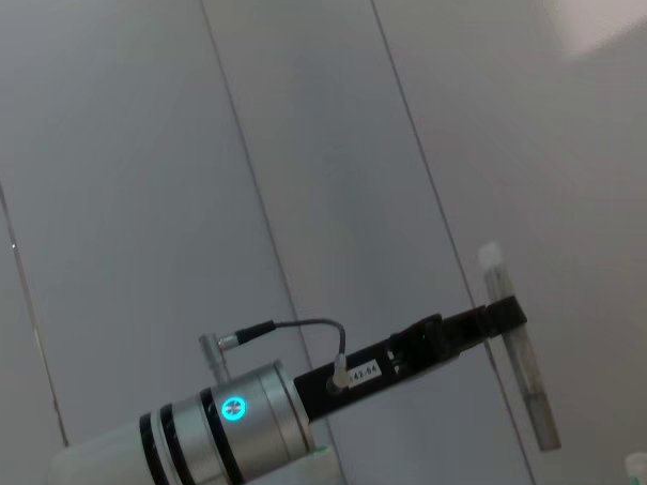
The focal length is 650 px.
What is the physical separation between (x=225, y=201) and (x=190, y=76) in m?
0.213

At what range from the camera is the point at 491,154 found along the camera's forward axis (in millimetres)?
626

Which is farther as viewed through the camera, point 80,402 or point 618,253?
point 80,402

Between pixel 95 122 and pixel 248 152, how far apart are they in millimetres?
236

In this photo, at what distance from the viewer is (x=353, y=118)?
0.802m

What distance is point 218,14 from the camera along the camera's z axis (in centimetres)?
104.8

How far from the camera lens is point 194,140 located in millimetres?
1021

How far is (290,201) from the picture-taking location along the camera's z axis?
3.188 feet

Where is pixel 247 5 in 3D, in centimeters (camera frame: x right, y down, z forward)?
(-11.3, -35.1, 96.7)

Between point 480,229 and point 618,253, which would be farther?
point 480,229

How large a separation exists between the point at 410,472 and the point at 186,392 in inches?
12.79

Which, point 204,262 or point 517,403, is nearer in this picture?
point 517,403

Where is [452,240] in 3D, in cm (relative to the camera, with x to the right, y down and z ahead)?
(13.8, -0.2, 69.1)

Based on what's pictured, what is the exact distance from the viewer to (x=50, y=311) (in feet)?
2.793

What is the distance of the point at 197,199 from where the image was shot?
996mm

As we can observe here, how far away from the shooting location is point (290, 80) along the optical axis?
90.8 centimetres

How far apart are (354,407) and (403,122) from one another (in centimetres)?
42.8

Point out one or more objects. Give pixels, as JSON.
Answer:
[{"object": "slim grey stick", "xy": [517, 350]}]
